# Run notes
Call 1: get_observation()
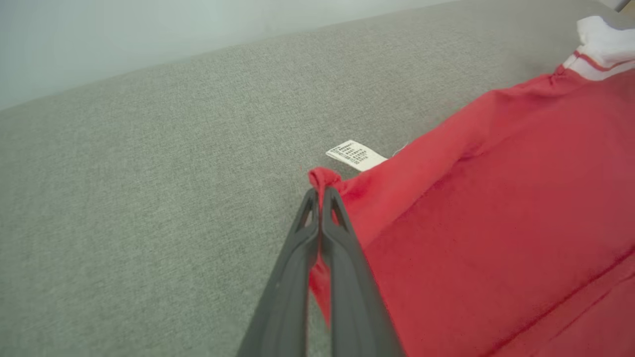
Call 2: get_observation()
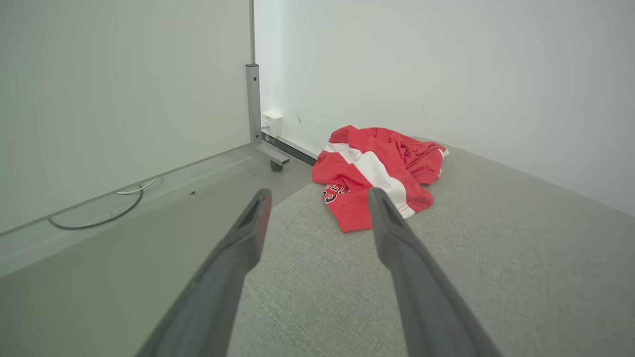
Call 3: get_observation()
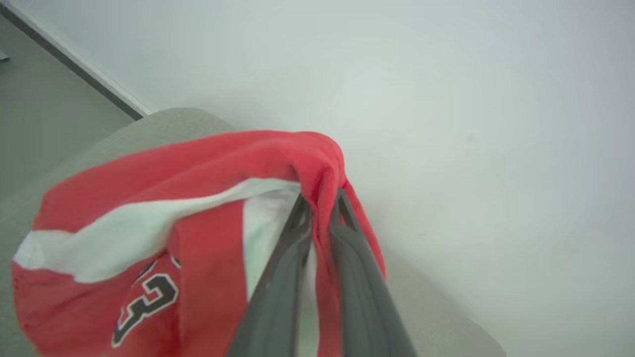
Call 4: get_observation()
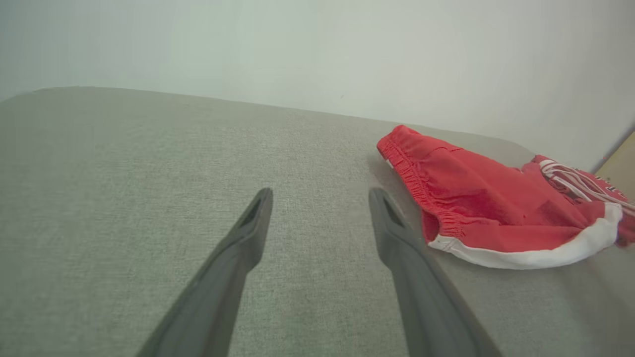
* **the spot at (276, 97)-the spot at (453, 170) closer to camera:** spot at (453, 170)
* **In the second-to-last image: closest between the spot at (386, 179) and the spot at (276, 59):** spot at (276, 59)
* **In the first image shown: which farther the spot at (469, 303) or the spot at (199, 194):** spot at (199, 194)
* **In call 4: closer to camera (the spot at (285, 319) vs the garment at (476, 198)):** spot at (285, 319)
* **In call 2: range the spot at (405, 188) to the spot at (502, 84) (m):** 0.451
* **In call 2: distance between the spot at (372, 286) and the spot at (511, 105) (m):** 0.565
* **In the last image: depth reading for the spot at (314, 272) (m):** 0.180
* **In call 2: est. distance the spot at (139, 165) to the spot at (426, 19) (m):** 0.836
